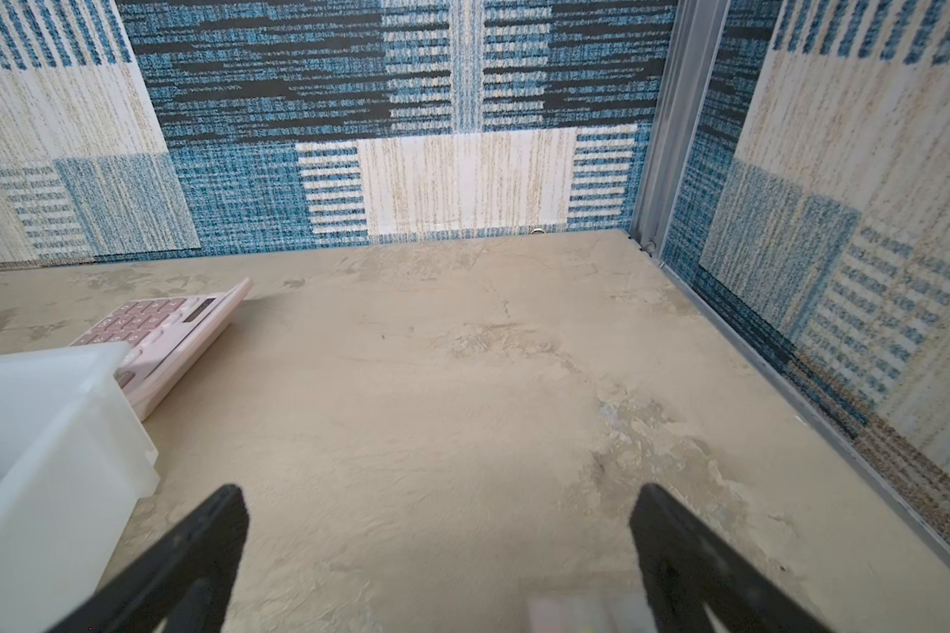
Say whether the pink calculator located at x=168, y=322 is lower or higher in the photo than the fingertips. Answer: higher
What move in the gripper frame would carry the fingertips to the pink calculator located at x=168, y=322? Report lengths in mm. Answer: 213 left, 80 down, 211 forward
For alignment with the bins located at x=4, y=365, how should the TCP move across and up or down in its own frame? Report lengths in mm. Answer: 221 left, 38 down
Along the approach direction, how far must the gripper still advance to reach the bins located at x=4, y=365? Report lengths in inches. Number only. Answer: 4.1
